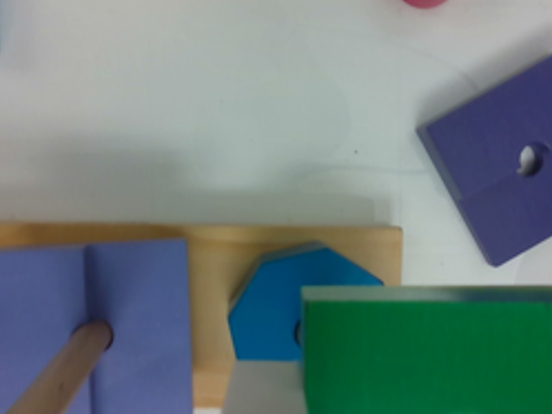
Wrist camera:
Prompt: Camera-to-spot at pixel (41, 246) range, in mm?
Response: Approx. 289 mm.

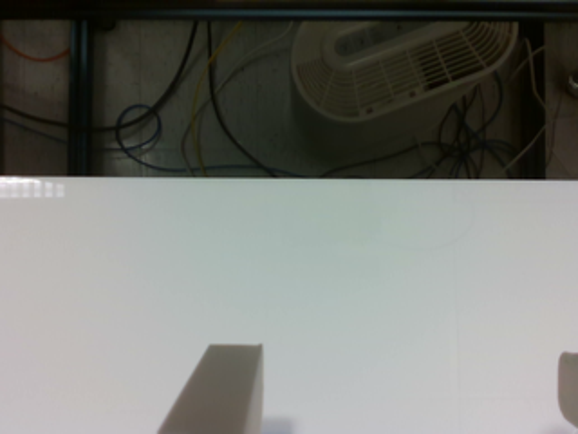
Prompt: Camera-to-spot at pixel (201, 176) range, in mm?
Response: Approx. 1427 mm.

